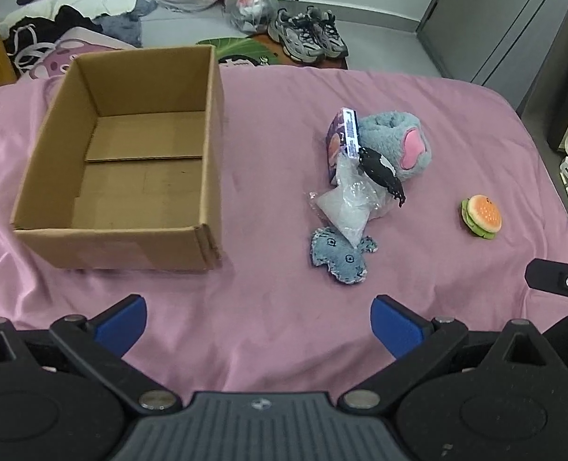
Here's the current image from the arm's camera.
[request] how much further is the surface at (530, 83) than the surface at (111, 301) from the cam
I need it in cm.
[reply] about 59.5 cm
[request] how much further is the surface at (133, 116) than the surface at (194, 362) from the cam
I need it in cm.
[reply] about 8.6 cm
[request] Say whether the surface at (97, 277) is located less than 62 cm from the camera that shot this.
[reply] yes
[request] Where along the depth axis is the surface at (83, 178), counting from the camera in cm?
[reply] about 31.7 cm
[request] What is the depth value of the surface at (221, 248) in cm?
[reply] about 29.5 cm
